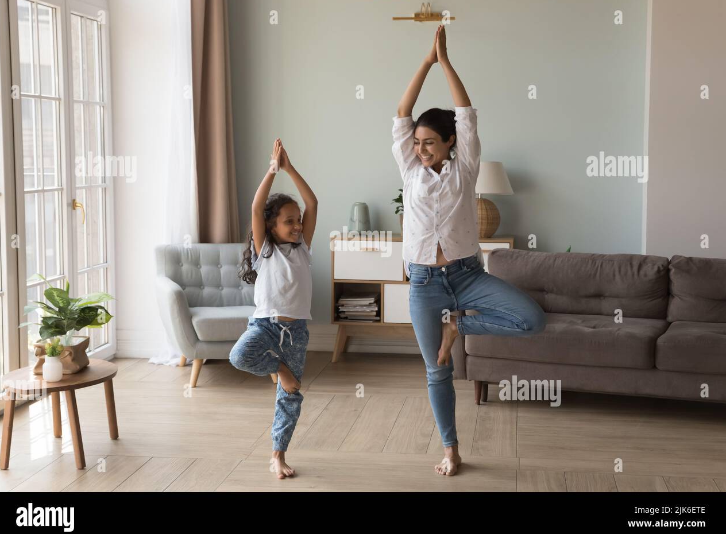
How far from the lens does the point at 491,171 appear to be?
194 inches

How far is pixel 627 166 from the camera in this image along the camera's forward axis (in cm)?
511

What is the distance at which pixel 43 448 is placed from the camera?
11.5ft

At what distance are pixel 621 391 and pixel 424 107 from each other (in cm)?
231

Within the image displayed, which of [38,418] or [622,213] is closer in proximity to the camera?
[38,418]

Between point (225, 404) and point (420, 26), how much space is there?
109 inches

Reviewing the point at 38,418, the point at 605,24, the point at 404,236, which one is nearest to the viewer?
the point at 404,236

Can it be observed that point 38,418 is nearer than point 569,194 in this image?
Yes

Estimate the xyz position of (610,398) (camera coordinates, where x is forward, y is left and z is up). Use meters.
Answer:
(4.37, -1.36, -0.72)

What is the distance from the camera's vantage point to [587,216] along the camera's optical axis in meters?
5.20

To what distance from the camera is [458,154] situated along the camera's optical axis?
3.04 m

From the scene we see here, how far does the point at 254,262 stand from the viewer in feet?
10.4

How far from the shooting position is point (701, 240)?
4.86m

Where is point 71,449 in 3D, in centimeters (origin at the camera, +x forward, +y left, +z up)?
(349, 128, -81)

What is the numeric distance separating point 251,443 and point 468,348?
4.14 feet

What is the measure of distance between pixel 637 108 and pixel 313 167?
7.05ft

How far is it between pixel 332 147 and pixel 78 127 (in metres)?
1.63

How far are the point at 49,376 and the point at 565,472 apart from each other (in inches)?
84.9

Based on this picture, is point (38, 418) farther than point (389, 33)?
No

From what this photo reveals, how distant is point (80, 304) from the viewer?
342 centimetres

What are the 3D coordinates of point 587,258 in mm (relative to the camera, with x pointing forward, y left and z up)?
(4476, -1267, 47)

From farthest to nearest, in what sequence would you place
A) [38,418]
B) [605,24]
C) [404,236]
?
[605,24], [38,418], [404,236]

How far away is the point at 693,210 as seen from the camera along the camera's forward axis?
4850 millimetres
